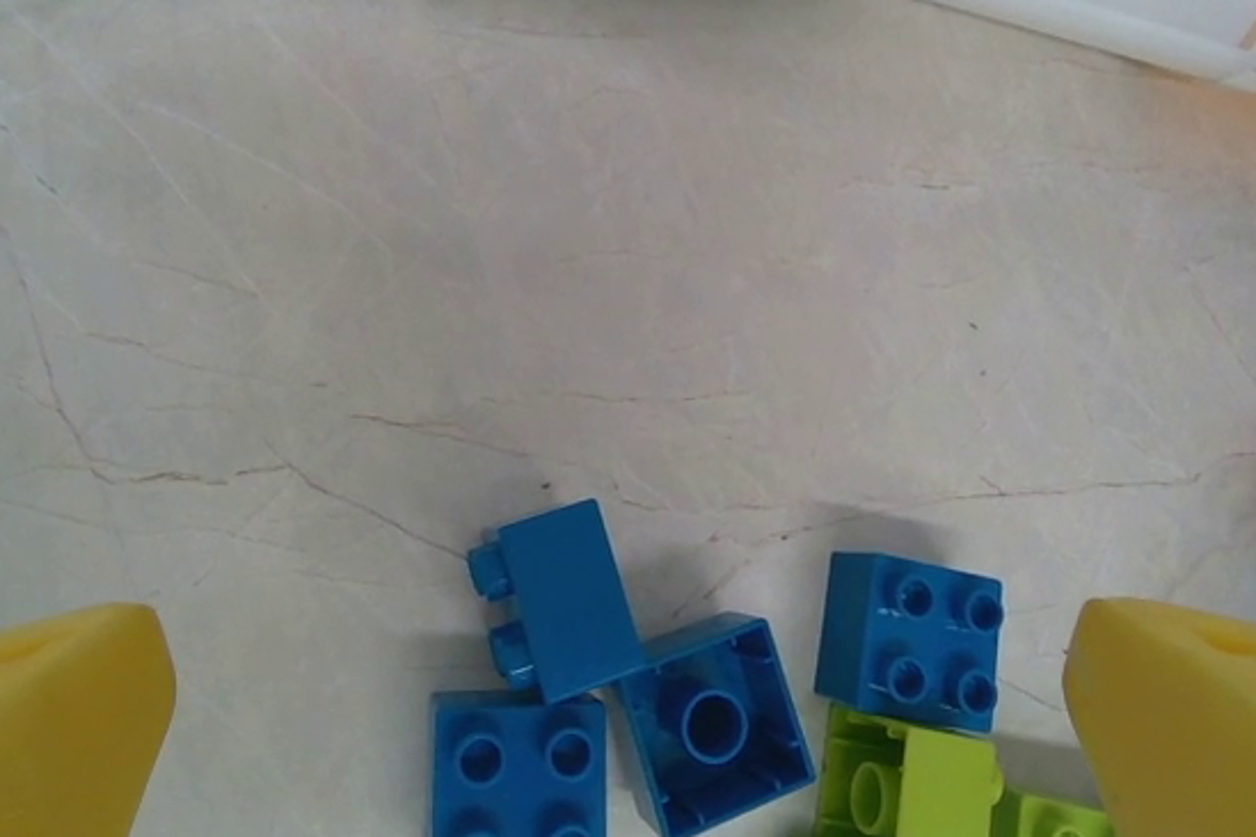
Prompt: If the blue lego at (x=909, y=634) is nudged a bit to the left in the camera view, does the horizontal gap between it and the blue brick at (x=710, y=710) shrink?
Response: Yes.

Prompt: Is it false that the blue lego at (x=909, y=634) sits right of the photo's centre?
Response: No.

